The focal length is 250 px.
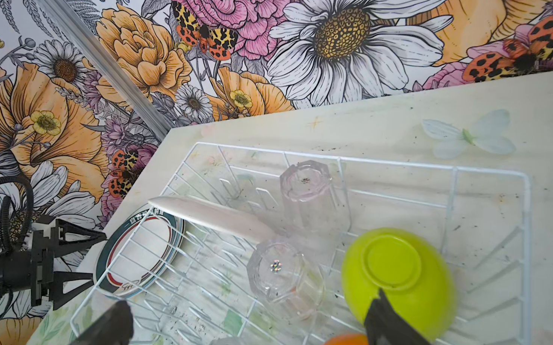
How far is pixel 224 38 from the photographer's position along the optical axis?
54.6cm

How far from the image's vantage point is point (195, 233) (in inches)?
19.61

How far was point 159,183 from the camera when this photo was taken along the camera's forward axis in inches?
26.02

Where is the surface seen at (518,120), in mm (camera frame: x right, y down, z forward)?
(333, -69, 394)

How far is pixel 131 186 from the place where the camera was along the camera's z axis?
77.0 centimetres

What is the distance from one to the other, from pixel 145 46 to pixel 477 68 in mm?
711

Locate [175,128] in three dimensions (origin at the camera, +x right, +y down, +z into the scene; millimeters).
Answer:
(-345, -139, 821)

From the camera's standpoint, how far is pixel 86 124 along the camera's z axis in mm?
652

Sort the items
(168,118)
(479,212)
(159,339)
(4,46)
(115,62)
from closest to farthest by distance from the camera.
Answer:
(479,212) < (159,339) < (4,46) < (115,62) < (168,118)

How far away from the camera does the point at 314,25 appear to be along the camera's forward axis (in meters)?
0.477

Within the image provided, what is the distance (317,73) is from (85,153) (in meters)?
0.644

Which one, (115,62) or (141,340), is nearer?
(141,340)

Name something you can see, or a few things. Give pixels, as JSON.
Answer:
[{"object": "upturned clear tumbler", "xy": [281, 276]}]

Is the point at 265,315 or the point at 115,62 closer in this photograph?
the point at 265,315

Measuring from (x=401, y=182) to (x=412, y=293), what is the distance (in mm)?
188

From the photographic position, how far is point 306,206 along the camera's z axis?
307 millimetres

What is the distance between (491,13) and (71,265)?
989 mm

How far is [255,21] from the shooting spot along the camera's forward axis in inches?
19.64
